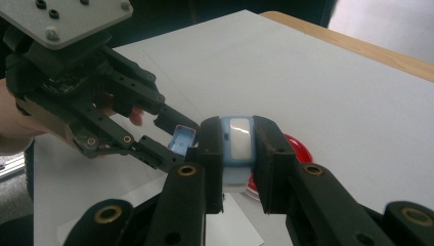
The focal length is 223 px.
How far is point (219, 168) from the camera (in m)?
0.075
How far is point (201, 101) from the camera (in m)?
0.318
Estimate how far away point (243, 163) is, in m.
0.087
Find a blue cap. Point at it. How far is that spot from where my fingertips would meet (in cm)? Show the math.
Where the fingertips would meet: pixel (234, 135), depth ≈ 11.2 cm
Blue cap: pixel (182, 138), depth ≈ 17.9 cm
Forward = object depth − fingertip depth = 17.9 − 11.2 = 6.7 cm
Right of the fingertips ≈ -3.6 cm
Down from the fingertips ≈ 0.6 cm
Straight-line distance = √(forward² + right² + down²) = √(6.7² + (-3.6)² + 0.6²) = 7.6 cm
